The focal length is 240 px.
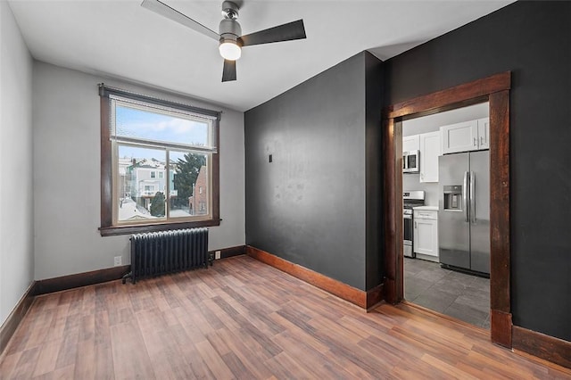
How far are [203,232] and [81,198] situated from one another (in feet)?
5.31

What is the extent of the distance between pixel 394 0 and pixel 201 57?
79.0 inches

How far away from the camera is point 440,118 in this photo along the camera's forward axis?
4.50 meters

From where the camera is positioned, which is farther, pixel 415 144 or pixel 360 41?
pixel 415 144

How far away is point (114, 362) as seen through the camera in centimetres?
173

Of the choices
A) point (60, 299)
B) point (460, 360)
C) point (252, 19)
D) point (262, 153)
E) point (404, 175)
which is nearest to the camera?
point (460, 360)

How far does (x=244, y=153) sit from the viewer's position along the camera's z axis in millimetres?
4629

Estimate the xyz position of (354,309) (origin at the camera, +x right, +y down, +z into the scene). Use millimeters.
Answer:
(720, 1250, 2479)

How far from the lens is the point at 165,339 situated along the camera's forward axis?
1996 millimetres

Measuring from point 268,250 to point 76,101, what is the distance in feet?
11.0

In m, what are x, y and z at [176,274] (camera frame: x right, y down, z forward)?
(-1.63, 1.26, 3.55)

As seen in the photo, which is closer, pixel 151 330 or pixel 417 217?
pixel 151 330

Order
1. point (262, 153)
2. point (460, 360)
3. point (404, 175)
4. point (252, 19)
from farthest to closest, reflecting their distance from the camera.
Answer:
point (404, 175), point (262, 153), point (252, 19), point (460, 360)

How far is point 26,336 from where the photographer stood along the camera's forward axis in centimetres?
202

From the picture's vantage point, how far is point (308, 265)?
321cm

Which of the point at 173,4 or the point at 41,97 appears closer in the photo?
the point at 173,4

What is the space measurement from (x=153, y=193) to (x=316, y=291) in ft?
9.14

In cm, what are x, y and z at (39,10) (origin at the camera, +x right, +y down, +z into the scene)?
(-207, -151, 200)

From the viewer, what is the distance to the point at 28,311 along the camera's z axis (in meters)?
2.42

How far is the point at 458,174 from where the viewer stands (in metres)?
3.77

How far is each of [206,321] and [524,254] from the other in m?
2.74

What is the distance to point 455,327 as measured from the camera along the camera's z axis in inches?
84.7

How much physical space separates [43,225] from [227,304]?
2.40m
